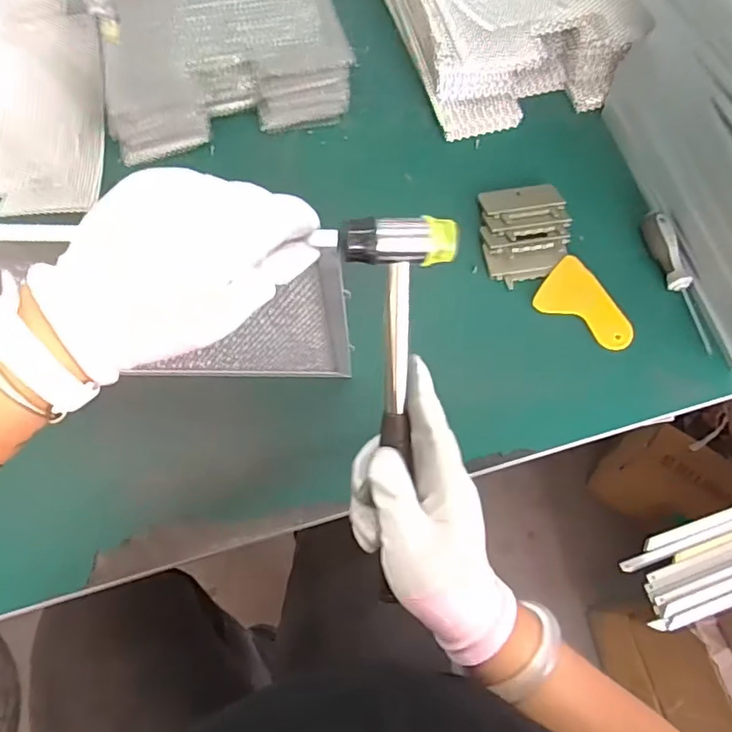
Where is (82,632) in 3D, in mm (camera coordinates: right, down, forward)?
(-302, 284, 599)

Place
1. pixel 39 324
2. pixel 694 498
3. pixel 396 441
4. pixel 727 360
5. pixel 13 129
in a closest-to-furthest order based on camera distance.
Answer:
1. pixel 39 324
2. pixel 396 441
3. pixel 727 360
4. pixel 13 129
5. pixel 694 498

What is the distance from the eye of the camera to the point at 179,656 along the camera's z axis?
668 mm

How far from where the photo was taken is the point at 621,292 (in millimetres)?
568

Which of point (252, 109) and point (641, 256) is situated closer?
point (641, 256)

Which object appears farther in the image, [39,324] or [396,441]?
[396,441]

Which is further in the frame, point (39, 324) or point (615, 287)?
point (615, 287)

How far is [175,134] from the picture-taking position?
612 mm

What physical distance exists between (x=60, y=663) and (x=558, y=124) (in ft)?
2.682

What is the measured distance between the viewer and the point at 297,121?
0.643 m

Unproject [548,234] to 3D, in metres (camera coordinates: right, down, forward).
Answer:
(0.187, -0.135, 0.577)

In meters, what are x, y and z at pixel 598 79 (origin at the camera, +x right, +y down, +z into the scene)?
(0.264, -0.326, 0.639)

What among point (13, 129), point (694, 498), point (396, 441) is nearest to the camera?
point (396, 441)

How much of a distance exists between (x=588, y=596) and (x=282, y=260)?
1141 mm

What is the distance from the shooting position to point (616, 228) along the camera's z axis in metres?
0.594

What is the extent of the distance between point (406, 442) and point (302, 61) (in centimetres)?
45.7

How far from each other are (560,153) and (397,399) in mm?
458

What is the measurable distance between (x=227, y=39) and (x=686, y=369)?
0.583m

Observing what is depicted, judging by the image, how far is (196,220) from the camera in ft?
0.910

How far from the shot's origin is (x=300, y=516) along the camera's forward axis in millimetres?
500

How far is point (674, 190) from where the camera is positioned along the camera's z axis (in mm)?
578

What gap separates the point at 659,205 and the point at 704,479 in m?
0.619

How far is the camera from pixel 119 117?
23.79 inches
